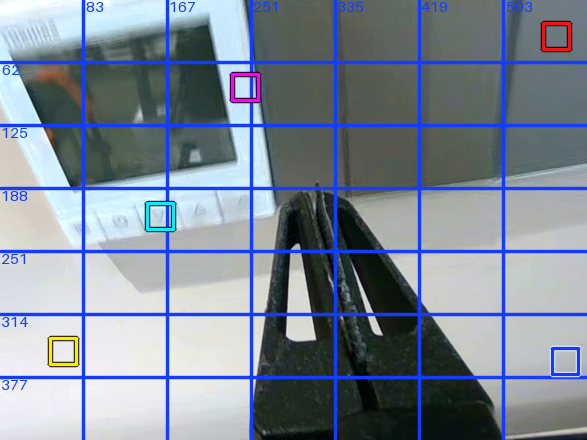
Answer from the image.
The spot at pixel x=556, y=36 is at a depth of 14.7 centimetres.
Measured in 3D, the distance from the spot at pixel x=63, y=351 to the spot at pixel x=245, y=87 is 17.4 centimetres.
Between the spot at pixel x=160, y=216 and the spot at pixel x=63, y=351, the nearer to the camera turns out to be the spot at pixel x=160, y=216.
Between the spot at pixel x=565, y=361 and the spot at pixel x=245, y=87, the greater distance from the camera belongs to the spot at pixel x=565, y=361.
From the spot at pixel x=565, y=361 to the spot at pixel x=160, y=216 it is 24.2 centimetres.
